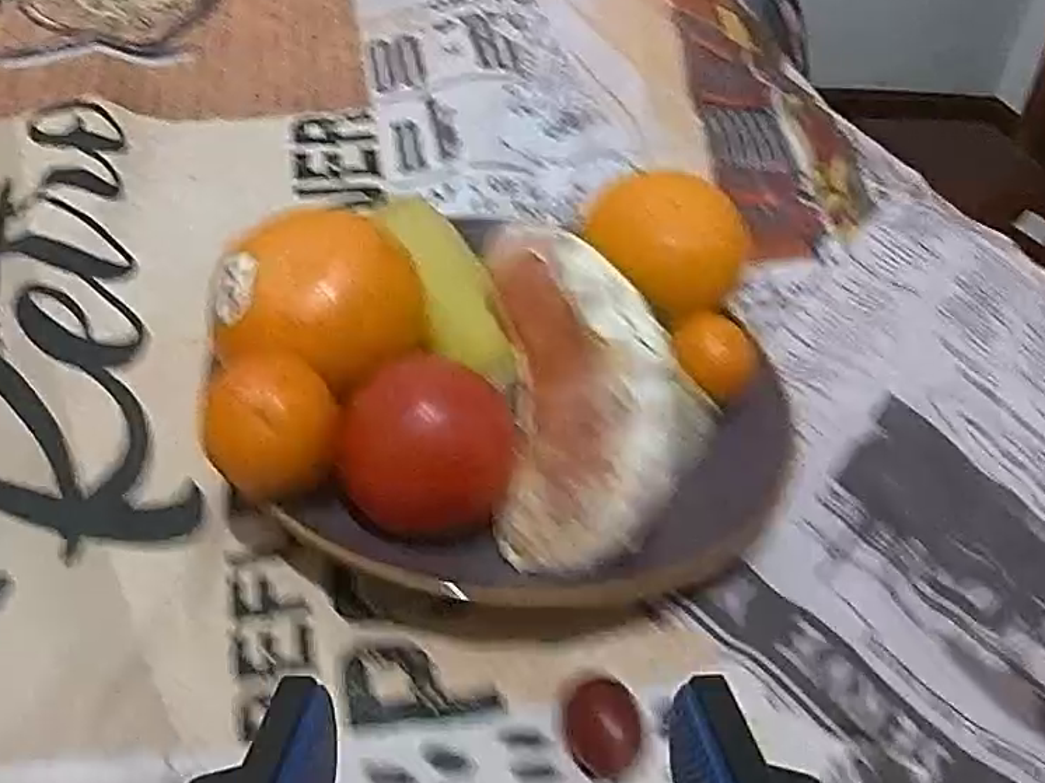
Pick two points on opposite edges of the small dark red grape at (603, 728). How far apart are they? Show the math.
Physical span ≈ 2.5 cm
Edges: (603, 678), (603, 779)
Apparent span = 779 − 678 = 101 px
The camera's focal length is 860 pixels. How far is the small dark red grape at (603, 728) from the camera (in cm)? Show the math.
Depth = focal length × physical span / apparent span = 860 × 2.5 / 101 = 21.3 cm
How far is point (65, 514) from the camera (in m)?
0.24
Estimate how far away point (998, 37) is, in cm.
172.5
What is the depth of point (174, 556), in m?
0.24
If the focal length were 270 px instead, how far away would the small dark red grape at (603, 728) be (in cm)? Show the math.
Depth = focal length × physical span / apparent span = 270 × 2.5 / 101 = 6.7 cm
